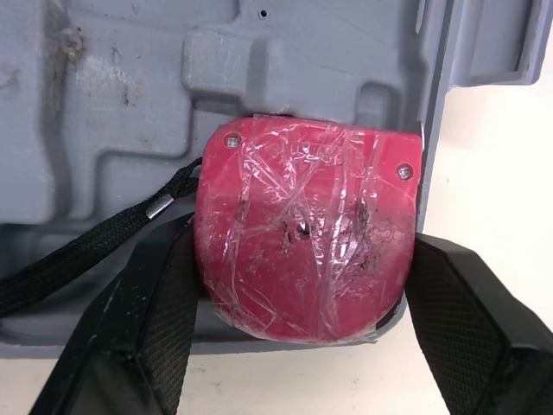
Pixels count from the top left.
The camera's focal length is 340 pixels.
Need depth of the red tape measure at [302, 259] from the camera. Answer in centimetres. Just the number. 8.2
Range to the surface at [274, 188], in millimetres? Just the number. 83
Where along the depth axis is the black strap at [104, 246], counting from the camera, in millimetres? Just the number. 87
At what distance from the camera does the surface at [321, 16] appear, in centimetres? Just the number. 9.6
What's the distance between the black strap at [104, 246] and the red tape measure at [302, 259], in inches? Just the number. 2.0
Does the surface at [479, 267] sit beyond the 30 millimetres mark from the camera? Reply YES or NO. YES.
